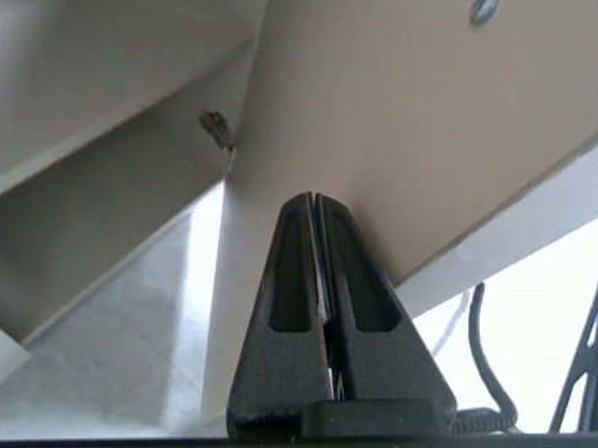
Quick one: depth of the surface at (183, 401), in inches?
roughly 25.7 inches
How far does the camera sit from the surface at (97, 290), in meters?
roughly 0.678 meters
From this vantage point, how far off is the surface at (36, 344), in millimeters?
roughly 610 millimeters
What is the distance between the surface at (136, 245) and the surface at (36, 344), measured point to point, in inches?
roughly 8.4 inches
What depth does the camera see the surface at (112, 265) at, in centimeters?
roughly 63.3 centimeters
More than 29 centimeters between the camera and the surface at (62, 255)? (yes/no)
yes
